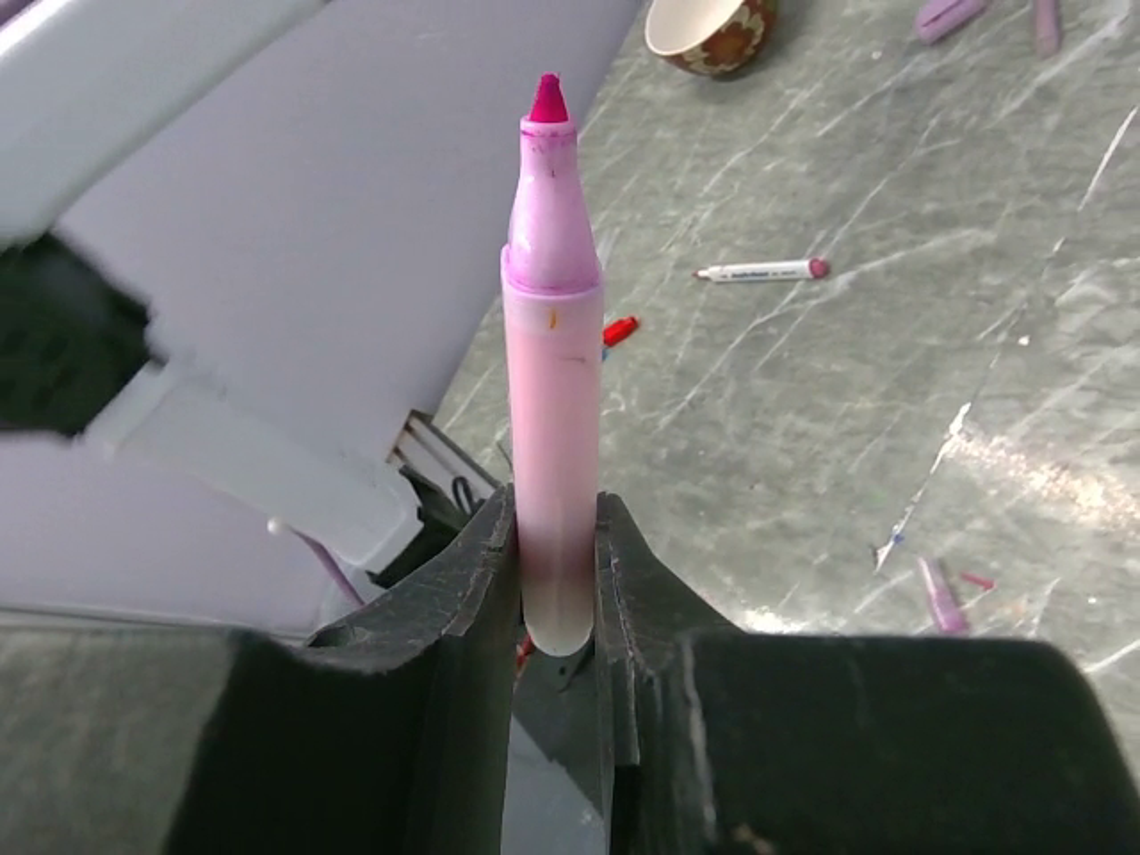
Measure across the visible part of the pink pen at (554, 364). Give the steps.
Physical span ≈ 1.4 cm
Endpoints: (508, 368), (599, 362)
Span in pixels = sqrt((599 - 508)^2 + (368 - 362)^2) = 91 px
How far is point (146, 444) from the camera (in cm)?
35.1
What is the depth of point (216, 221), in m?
0.619
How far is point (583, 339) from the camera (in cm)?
10.2
